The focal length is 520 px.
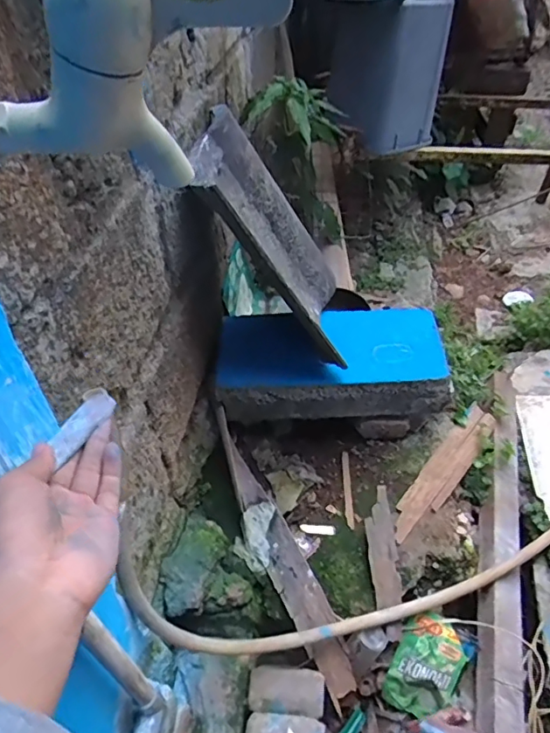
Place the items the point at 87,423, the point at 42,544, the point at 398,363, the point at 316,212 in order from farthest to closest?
1. the point at 316,212
2. the point at 398,363
3. the point at 87,423
4. the point at 42,544

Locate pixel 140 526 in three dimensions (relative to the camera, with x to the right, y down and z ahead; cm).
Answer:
(-16.9, 20.2, 65.3)

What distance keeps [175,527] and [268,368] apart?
291 millimetres

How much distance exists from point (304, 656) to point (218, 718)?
0.142m

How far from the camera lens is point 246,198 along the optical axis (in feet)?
2.645

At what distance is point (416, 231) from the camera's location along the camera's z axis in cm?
150.5

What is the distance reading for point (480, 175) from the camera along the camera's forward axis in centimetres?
172.1

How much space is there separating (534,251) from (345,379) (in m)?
0.956

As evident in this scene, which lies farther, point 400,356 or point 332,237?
point 332,237

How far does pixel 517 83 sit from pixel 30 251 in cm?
167.0

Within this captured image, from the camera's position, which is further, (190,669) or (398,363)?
(398,363)

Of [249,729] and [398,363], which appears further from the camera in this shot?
[398,363]

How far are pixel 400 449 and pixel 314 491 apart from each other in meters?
0.175

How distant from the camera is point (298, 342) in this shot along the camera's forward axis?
0.900m

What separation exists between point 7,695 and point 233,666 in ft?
1.937

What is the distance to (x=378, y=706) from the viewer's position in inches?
30.00

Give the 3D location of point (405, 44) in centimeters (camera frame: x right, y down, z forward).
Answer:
(24.9, -61.1, 102.6)

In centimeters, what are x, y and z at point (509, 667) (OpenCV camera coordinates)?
(33.2, 42.6, 70.4)

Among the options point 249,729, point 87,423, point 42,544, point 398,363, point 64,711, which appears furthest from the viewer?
point 398,363

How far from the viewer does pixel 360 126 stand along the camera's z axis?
118.6cm

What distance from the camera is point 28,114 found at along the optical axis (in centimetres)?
24.0

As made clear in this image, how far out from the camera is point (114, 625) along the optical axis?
1.776 feet

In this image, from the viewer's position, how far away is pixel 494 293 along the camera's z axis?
1.336 meters
